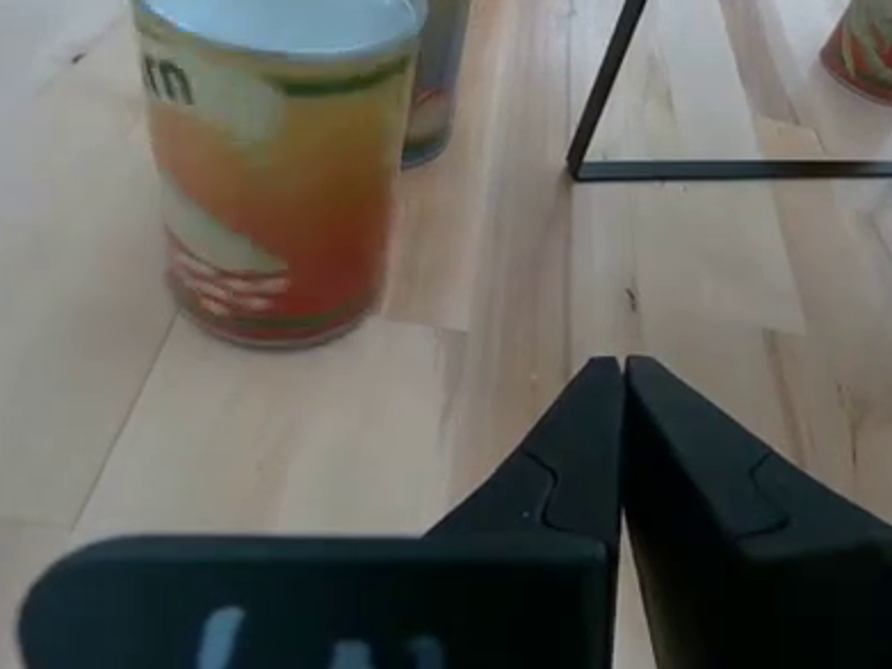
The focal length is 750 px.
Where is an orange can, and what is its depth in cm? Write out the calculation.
Location: (270, 129)
Opposite edges: (149, 132), (404, 132)
Size in the image = 404 − 149 = 255 px
Actual size ≈ 6.0 cm
Depth = focal length × actual size ÷ size in the image = 750 × 6.0 ÷ 255 = 17.6 cm
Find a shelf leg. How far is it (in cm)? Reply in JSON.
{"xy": [628, 19], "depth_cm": 26.0}
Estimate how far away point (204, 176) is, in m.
0.176
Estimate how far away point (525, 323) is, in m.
0.247
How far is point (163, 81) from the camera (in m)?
0.162
